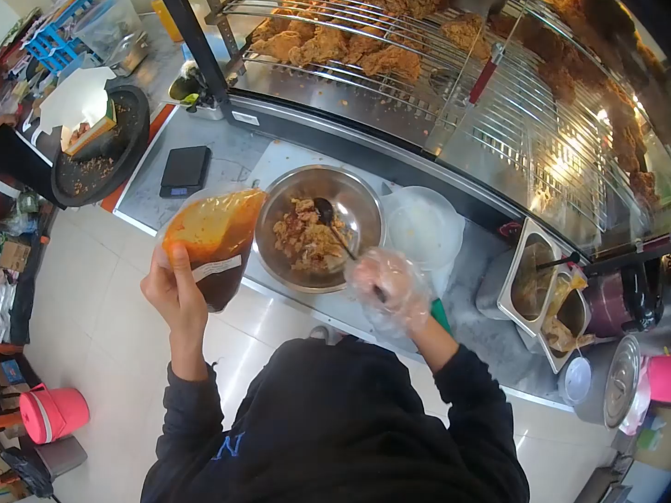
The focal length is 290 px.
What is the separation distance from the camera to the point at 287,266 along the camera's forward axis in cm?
50.9

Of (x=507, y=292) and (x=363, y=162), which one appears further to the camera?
(x=363, y=162)

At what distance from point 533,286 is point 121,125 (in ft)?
3.201

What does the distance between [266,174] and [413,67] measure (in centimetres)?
35.5

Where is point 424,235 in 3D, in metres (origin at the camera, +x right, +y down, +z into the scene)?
(0.170, -0.031, 0.523)

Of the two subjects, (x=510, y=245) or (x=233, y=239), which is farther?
(x=510, y=245)

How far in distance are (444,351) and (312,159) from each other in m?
0.438

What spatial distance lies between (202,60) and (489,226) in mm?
651

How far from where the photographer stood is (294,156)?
0.573 metres

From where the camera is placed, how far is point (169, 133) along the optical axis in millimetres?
587

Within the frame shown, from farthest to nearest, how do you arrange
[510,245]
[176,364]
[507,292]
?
[510,245] > [507,292] > [176,364]

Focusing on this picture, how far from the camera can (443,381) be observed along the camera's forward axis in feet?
1.220

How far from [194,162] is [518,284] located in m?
0.690

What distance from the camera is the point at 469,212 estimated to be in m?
0.546

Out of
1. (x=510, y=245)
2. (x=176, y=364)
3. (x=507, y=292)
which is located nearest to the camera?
(x=176, y=364)

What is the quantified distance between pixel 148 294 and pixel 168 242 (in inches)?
2.25

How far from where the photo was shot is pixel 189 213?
0.704 feet

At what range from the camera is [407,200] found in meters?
0.530

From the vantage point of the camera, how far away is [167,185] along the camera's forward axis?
54.1cm

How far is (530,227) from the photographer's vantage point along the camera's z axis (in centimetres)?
41.6

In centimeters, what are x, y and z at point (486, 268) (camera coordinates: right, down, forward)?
(30.9, 3.3, 52.0)

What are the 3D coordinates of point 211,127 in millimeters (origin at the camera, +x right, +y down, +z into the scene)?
(-291, -303, 594)
